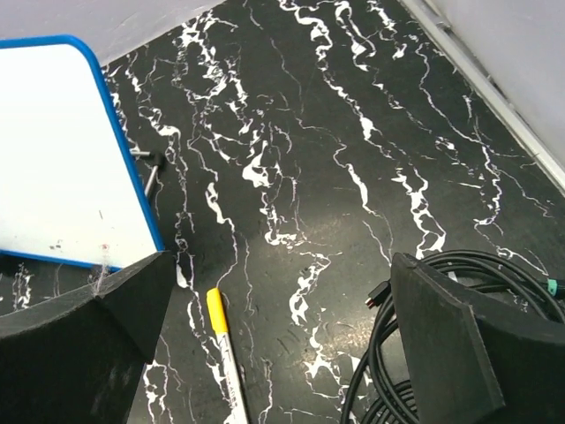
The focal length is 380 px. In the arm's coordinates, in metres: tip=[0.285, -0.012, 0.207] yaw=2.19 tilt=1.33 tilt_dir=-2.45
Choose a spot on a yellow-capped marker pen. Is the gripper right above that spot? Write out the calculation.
Yellow-capped marker pen: at (217, 315)
Where the gripper would land: (353, 332)
Gap right in the image ≈ -0.119 m
Gap up in the image ≈ 0.020 m
Image right, in the arm's axes = (cos(yaw), sin(yaw)) = (cos(2.19), sin(2.19)) = (-0.580, 0.814)
Image up, in the arm's axes = (-sin(yaw), cos(yaw)) = (-0.814, -0.580)
Move = gap right · image right + gap up · image up = -0.119 · (-0.580, 0.814) + 0.020 · (-0.814, -0.580) = (0.053, -0.108) m
Target = tip + move = (0.285, -0.012) + (0.053, -0.108) = (0.338, -0.120) m
Length of the move = √(0.053² + (-0.108)²) = 0.120 m
Lined up (within 0.02 m)? 0.120 ≥ 0.02, so no
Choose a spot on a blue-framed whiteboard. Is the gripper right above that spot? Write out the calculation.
Blue-framed whiteboard: at (35, 189)
Where the gripper would land: (353, 332)
Gap right in the image ≈ -0.265 m
Gap up in the image ≈ 0.125 m
Image right, in the arm's axes = (cos(yaw), sin(yaw)) = (cos(2.19), sin(2.19)) = (-0.580, 0.814)
Image up, in the arm's axes = (-sin(yaw), cos(yaw)) = (-0.814, -0.580)
Move = gap right · image right + gap up · image up = -0.265 · (-0.580, 0.814) + 0.125 · (-0.814, -0.580) = (0.052, -0.288) m
Target = tip + move = (0.285, -0.012) + (0.052, -0.288) = (0.337, -0.300) m
Length of the move = √(0.052² + (-0.288)²) = 0.293 m
Lined up (within 0.02 m)? 0.293 ≥ 0.02, so no
